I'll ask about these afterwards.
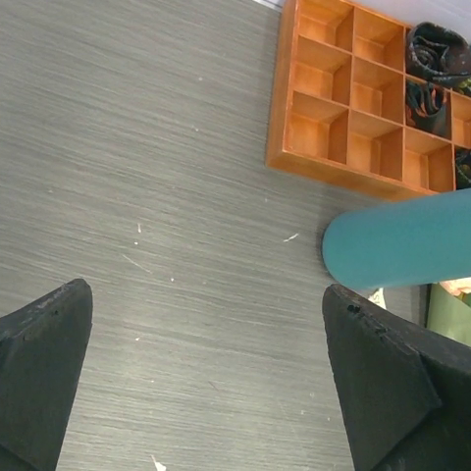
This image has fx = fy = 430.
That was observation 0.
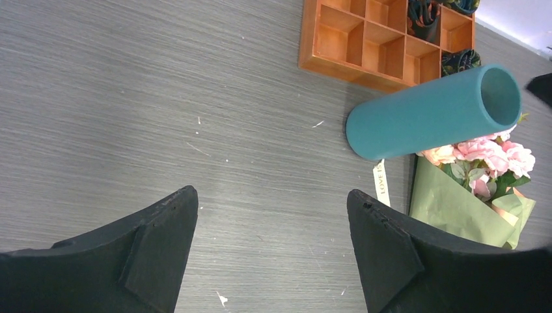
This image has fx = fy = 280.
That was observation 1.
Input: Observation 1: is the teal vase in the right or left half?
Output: right
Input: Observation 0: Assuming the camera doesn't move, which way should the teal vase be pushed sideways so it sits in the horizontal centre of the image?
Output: left
